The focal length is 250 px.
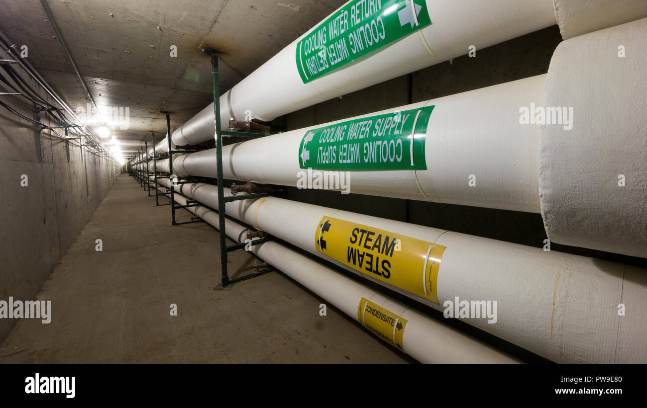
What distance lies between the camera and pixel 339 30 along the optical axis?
1282 mm

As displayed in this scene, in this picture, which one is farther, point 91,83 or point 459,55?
point 91,83

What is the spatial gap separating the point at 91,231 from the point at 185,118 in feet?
9.11

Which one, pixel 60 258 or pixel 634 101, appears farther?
pixel 60 258

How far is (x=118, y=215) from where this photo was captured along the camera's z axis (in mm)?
5906

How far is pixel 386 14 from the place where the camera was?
1066mm

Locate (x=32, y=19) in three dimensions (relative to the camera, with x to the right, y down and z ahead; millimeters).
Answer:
(-2036, -1294, 1776)

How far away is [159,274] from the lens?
270 cm

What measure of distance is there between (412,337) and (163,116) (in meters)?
5.90

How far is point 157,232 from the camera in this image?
173 inches

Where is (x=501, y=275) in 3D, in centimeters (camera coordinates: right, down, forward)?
(62, 25, 89)

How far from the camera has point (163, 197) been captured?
31.6ft

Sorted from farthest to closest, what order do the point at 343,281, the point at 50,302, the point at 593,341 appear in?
the point at 50,302 → the point at 343,281 → the point at 593,341

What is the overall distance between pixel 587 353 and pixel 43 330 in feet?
9.74

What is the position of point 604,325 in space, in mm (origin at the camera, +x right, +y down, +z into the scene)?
(751, 325, 680)

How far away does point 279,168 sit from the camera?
1.90 meters

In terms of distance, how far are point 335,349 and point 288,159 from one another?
1278 millimetres

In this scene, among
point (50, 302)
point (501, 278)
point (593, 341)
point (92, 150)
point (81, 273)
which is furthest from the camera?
point (92, 150)

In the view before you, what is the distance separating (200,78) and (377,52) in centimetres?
267

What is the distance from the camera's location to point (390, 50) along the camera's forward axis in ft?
3.76

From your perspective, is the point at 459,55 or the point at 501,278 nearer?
the point at 501,278

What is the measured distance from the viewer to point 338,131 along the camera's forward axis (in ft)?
4.66

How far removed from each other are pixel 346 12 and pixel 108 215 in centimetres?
704
